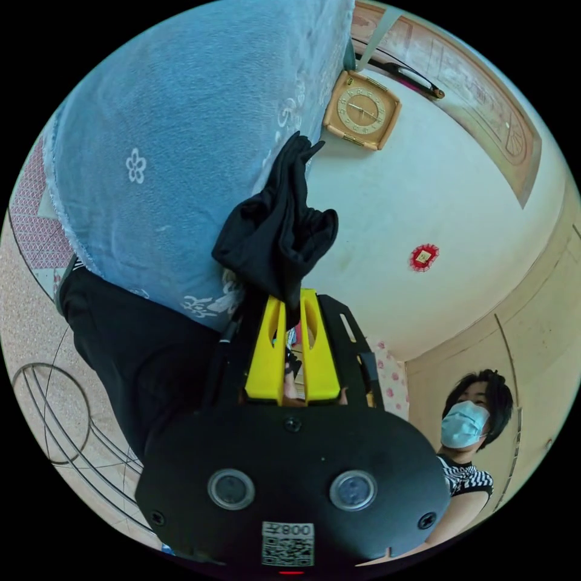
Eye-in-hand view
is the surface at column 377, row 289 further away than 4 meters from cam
No
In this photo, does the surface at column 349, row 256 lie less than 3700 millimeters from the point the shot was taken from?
Yes
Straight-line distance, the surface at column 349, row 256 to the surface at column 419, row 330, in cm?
223.0 centimeters
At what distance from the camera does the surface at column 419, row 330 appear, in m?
2.661 meters
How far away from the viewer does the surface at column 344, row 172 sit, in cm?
115.9 centimeters
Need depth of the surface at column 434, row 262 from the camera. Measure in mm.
1600 millimeters
